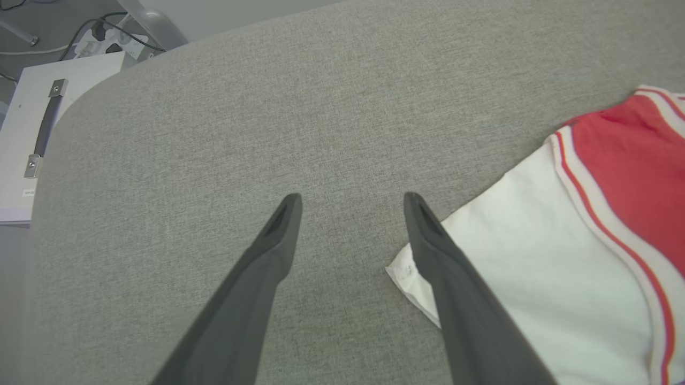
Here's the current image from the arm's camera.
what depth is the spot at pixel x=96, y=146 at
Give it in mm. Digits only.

206

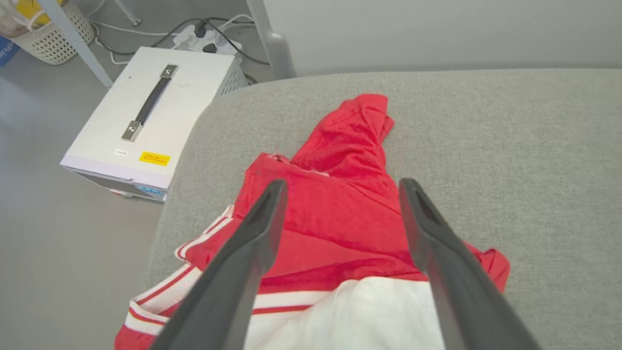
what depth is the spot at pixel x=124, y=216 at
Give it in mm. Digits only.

700

